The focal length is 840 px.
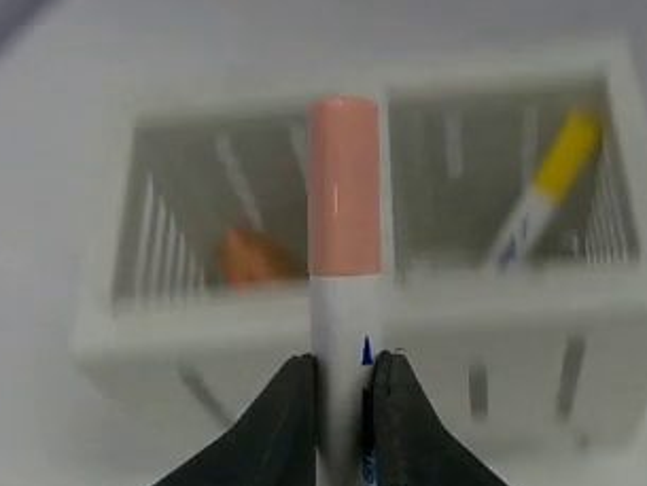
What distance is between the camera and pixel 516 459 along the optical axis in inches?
13.72

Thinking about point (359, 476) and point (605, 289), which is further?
point (605, 289)

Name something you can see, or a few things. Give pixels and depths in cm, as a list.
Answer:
- yellow-capped pen [544, 185]: 30.3 cm
- slatted box [628, 323]: 24.6 cm
- orange-capped pen [344, 211]: 14.6 cm

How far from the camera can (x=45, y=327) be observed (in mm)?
437

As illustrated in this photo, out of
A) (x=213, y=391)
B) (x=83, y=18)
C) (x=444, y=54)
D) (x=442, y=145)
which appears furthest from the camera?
(x=83, y=18)

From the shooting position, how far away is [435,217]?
343 millimetres

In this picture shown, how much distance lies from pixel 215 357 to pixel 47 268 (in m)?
0.225

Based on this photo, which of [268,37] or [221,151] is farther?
[268,37]

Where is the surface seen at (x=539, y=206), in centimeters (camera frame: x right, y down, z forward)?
(8.0, -1.3, 30.5)

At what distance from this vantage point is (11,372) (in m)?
0.425

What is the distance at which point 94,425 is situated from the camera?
0.400 meters

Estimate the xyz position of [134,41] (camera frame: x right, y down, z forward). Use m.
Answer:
(-0.121, -0.129, 0.551)

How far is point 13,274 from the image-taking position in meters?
0.459

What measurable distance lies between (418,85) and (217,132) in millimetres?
77

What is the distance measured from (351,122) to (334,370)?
0.143 feet

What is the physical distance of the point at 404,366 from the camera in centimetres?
13.7

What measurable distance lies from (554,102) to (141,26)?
343mm

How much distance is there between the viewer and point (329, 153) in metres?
0.148
